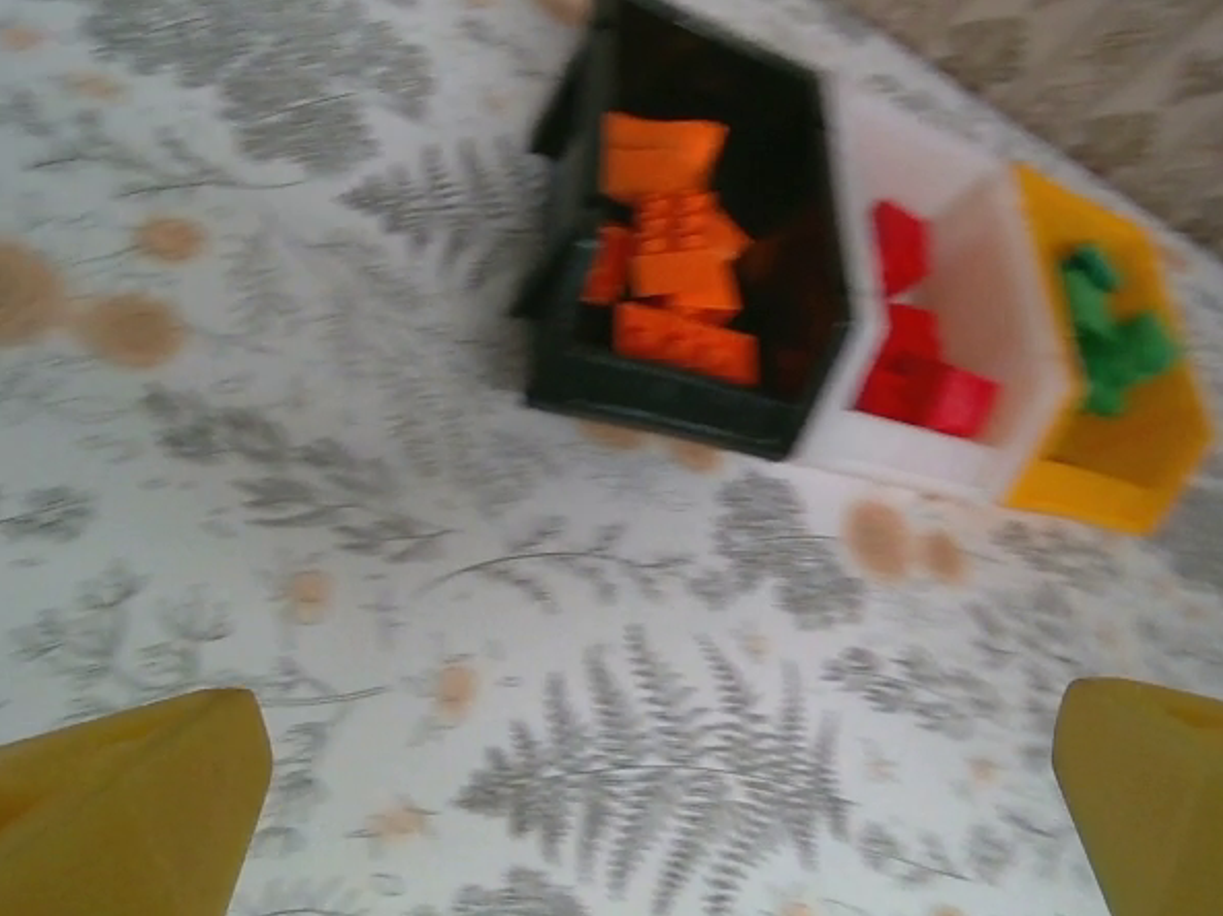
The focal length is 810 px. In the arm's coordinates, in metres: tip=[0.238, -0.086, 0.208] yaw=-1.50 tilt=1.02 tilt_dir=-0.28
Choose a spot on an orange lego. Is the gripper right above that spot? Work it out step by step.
Orange lego: at (648, 333)
Going straight down, the gripper lands at: (357, 792)
Offset right in the picture ≈ 0.086 m
Offset up in the picture ≈ 0.175 m
Picture right, in the arm's axes = (cos(yaw), sin(yaw)) = (cos(-1.50), sin(-1.50)) = (0.071, -0.997)
Picture up, in the arm's axes = (-sin(yaw), cos(yaw)) = (0.997, 0.071)
Move = offset right × picture right + offset up × picture up = 0.086 × (0.071, -0.997) + 0.175 × (0.997, 0.071) = (0.181, -0.073) m
New position = tip + move = (0.238, -0.086) + (0.181, -0.073) = (0.419, -0.159) m
Length of the move = √(0.181² + (-0.073)²) = 0.195 m
Lined up (within 0.02 m)? 0.195 ≥ 0.02, so no
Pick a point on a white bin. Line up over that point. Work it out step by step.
White bin: at (982, 289)
Going straight down, the gripper lands at: (357, 792)
Offset right in the picture ≈ 0.260 m
Offset up in the picture ≈ 0.235 m
Picture right, in the arm's axes = (cos(yaw), sin(yaw)) = (cos(-1.50), sin(-1.50)) = (0.071, -0.997)
Picture up, in the arm's axes = (-sin(yaw), cos(yaw)) = (0.997, 0.071)
Move = offset right × picture right + offset up × picture up = 0.260 × (0.071, -0.997) + 0.235 × (0.997, 0.071) = (0.253, -0.243) m
New position = tip + move = (0.238, -0.086) + (0.253, -0.243) = (0.491, -0.329) m
Length of the move = √(0.253² + (-0.243)²) = 0.351 m
Lined up before the move (within 0.02 m)? 0.351 ≥ 0.02, so no
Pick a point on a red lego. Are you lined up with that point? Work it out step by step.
Red lego: at (900, 234)
Going straight down, the gripper lands at: (357, 792)
Offset right in the picture ≈ 0.231 m
Offset up in the picture ≈ 0.275 m
Picture right, in the arm's axes = (cos(yaw), sin(yaw)) = (cos(-1.50), sin(-1.50)) = (0.071, -0.997)
Picture up, in the arm's axes = (-sin(yaw), cos(yaw)) = (0.997, 0.071)
Move = offset right × picture right + offset up × picture up = 0.231 × (0.071, -0.997) + 0.275 × (0.997, 0.071) = (0.291, -0.211) m
New position = tip + move = (0.238, -0.086) + (0.291, -0.211) = (0.529, -0.297) m
Length of the move = √(0.291² + (-0.211)²) = 0.359 m
Lined up (within 0.02 m)? 0.359 ≥ 0.02, so no
